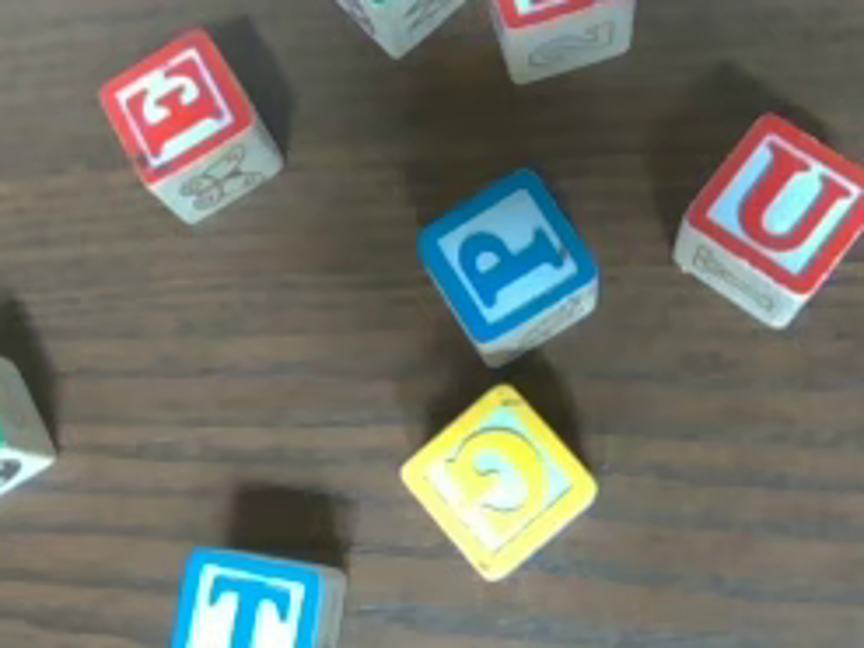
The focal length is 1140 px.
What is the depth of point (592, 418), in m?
0.261
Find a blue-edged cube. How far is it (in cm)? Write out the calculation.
Location: (508, 264)
Endpoints: (469, 204), (554, 332)
Size in the image = √((554 - 469)² + (332 - 204)²) = 154 px
Real size ≈ 3.3 cm
Depth = focal length × real size / size in the image = 1140 × 3.3 / 154 = 24.4 cm
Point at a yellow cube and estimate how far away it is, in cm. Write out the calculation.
Location: (501, 481)
Endpoints: (451, 428), (548, 539)
Size in the image = √((548 - 451)² + (539 - 428)²) = 147 px
Real size ≈ 3.0 cm
Depth = focal length × real size / size in the image = 1140 × 3.0 / 147 = 23.3 cm
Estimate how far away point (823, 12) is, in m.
0.268
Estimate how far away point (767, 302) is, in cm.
24.4
